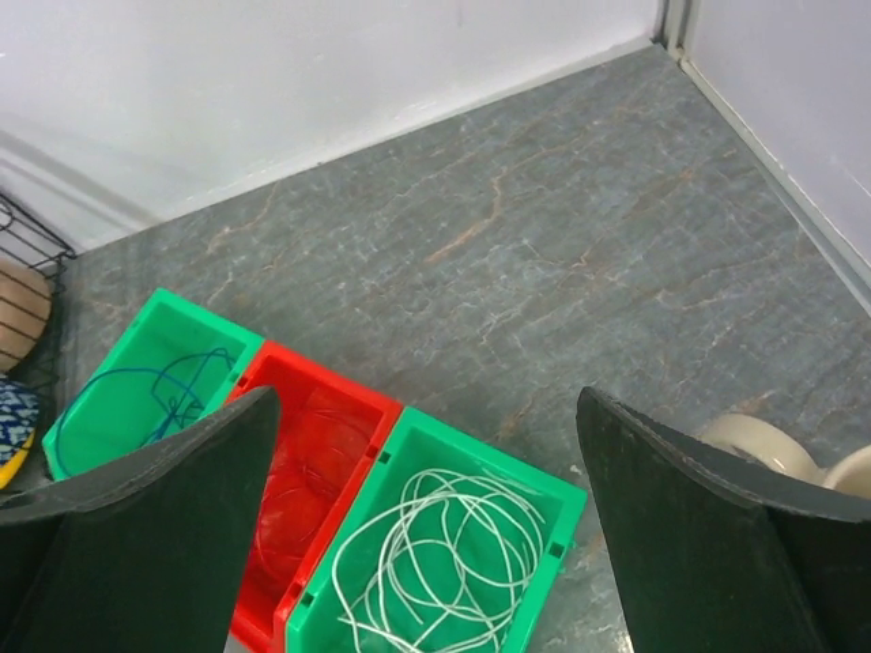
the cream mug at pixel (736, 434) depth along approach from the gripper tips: 1.6 in.
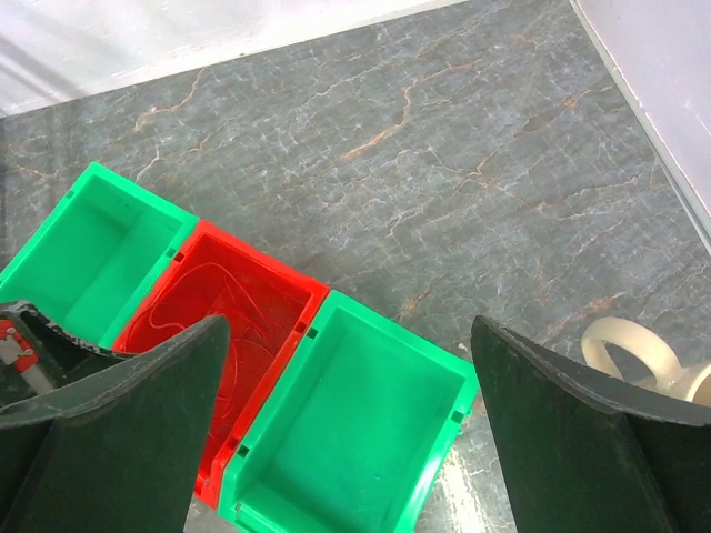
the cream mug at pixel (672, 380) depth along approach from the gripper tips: 0.9 in.
